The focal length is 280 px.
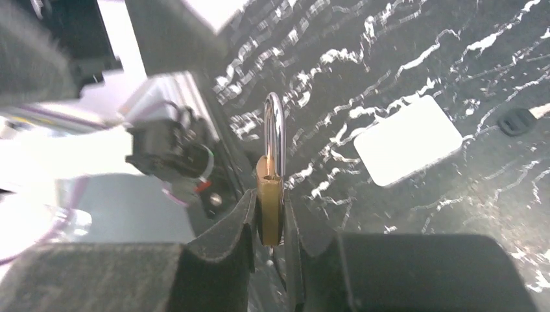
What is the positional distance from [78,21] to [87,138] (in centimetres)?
26.7

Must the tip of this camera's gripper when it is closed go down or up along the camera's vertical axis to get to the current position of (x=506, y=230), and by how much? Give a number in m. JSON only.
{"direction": "down", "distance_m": 0.054}

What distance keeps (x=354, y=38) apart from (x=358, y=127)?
0.140 metres

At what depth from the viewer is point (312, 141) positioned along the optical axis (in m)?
0.416

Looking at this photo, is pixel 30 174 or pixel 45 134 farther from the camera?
pixel 45 134

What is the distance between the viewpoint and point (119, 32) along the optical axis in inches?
7.61

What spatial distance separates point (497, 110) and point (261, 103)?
325mm

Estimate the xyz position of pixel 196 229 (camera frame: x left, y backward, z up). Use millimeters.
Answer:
(141, -500, -126)

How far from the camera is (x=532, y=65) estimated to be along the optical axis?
0.297 m

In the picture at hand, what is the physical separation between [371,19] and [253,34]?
0.220m

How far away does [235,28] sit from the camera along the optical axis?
0.561 meters

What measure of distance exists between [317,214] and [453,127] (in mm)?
196

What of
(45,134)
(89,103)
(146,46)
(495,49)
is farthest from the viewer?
(89,103)

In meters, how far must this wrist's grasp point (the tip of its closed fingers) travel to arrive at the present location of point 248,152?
0.329

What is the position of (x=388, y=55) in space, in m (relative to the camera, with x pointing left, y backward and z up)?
(-0.154, -0.383, 0.141)

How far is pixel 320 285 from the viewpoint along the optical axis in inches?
1.99

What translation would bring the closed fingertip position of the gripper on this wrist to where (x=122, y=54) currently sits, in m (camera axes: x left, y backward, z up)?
(0.101, -0.049, 0.092)

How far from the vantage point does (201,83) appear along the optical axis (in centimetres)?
58.1

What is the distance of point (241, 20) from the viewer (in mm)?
557

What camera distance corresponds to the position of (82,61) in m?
0.188

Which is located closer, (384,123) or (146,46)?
(146,46)

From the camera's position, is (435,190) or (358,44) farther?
(358,44)

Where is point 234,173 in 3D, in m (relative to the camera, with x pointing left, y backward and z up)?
(0.070, -0.482, -0.026)

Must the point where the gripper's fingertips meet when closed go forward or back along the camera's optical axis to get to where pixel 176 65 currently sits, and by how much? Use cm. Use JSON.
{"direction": "forward", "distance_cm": 3.4}

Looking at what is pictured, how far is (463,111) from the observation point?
32.2 cm

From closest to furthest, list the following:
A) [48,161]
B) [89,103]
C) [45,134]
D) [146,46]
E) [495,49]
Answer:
[146,46] < [495,49] < [48,161] < [45,134] < [89,103]

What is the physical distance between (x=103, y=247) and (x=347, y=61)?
0.429 metres
